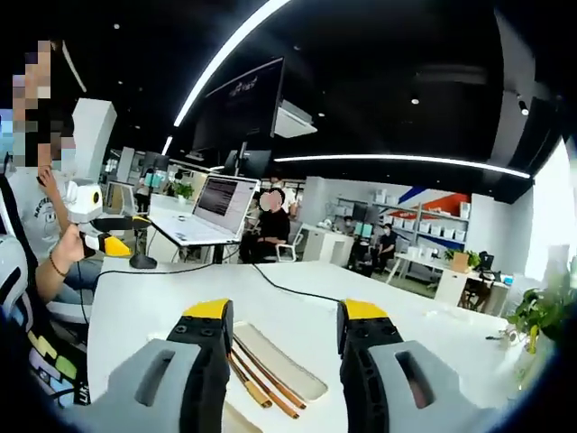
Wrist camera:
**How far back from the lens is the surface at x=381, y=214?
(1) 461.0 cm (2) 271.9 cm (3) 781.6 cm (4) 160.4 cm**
(1) 461.0 cm

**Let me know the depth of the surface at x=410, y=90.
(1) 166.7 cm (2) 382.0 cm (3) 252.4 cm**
(1) 166.7 cm

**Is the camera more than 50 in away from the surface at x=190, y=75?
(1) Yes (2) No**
(1) Yes

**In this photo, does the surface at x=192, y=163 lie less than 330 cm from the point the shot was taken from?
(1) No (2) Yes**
(1) No

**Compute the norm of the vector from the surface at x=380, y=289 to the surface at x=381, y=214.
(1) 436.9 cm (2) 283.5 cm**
(1) 436.9 cm

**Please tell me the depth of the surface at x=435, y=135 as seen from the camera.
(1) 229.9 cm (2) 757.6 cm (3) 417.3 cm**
(1) 229.9 cm

